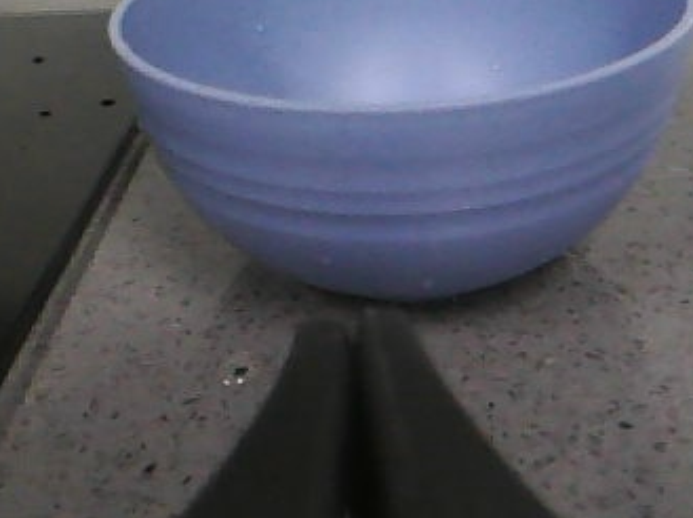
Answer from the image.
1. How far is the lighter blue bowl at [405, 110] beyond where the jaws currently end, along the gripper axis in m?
0.090
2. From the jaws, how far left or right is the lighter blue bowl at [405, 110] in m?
0.010 to the right
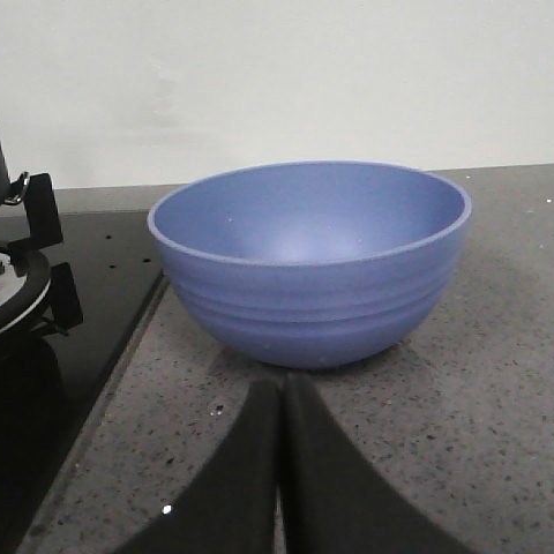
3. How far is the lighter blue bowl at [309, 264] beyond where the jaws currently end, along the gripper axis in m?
0.089
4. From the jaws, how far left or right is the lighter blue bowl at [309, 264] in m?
0.010 to the right
